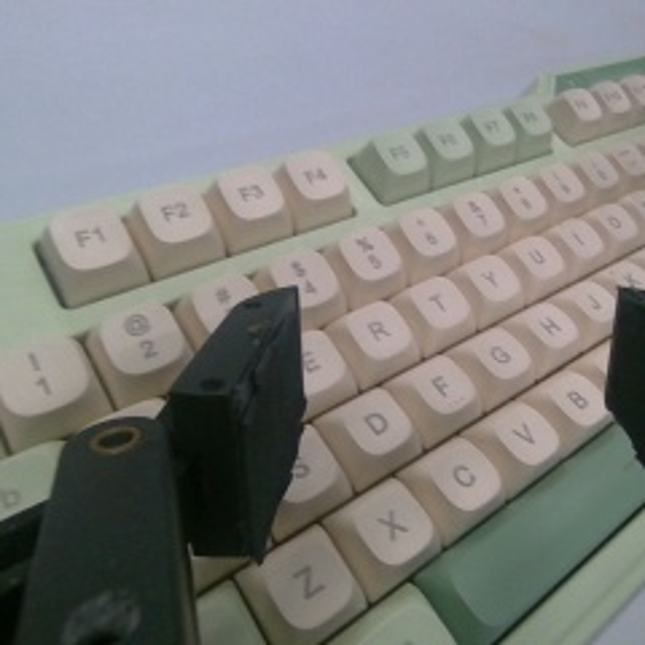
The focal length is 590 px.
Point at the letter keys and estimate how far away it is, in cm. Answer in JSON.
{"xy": [460, 385], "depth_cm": 13.3}
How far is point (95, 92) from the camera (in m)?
0.209
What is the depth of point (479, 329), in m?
0.151
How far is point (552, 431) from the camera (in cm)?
13.2
